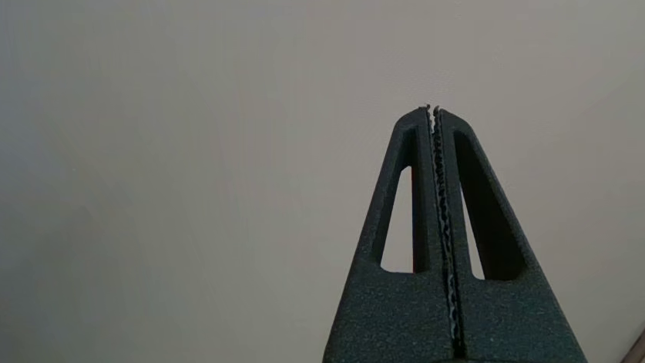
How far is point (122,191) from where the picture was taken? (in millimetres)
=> 552
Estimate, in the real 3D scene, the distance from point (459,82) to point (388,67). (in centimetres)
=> 6.9
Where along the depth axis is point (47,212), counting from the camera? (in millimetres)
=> 578
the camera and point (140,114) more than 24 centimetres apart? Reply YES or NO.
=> YES.
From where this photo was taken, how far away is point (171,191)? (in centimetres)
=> 54.7
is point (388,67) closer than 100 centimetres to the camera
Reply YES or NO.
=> YES.
